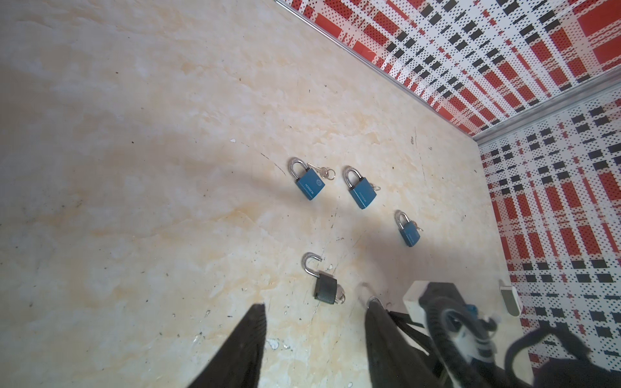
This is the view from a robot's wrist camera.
1. If you index the photo as a matrix with rows counted from the top, does the black metal padlock at 326,286 sit in an earlier row than the silver shackle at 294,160?
no
2. Should someone who says the blue padlock at 361,190 appears left of the gripper in the wrist camera view be corrected?
yes
